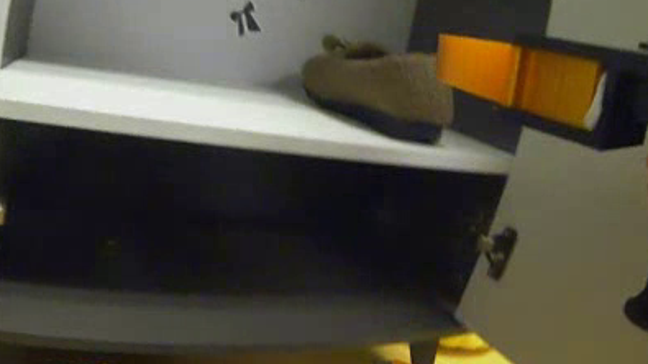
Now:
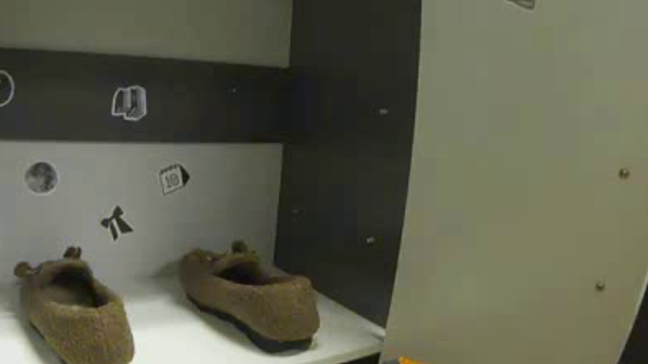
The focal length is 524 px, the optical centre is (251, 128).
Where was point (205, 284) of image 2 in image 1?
[332, 72]
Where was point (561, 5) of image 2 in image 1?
out of view
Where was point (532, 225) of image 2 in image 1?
out of view
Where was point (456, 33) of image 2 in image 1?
out of view
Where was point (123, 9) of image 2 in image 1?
out of view
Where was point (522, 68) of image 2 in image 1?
out of view
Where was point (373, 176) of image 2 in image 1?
out of view
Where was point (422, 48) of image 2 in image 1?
out of view
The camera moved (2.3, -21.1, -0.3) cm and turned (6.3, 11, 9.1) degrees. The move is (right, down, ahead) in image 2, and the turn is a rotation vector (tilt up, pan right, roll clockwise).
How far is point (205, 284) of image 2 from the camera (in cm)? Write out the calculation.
In image 1: (332, 72)
Lens distortion: too large to triangulate
Estimated depth ≈ 56.2 cm
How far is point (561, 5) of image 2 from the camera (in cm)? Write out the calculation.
In image 1: out of view, so can't triangulate
Estimated depth ≈ 36.7 cm
